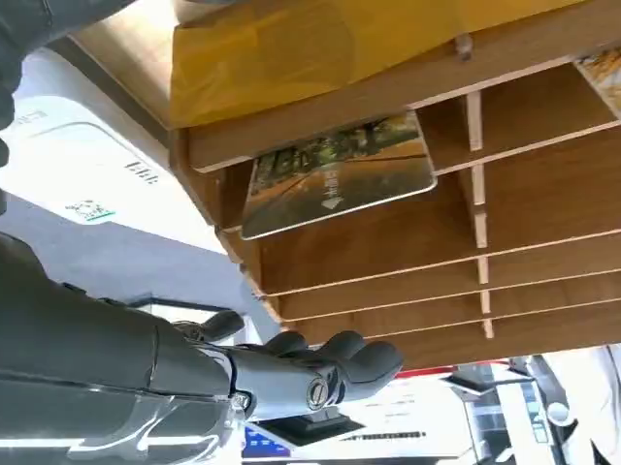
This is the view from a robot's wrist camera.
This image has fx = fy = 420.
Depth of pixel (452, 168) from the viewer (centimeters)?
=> about 14.2 cm
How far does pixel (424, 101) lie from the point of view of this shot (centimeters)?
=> about 12.5 cm
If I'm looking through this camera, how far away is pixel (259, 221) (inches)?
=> about 4.6 in
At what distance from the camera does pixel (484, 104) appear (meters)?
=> about 0.147 m
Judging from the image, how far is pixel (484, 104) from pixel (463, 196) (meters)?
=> about 0.049 m
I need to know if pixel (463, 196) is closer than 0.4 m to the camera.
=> yep
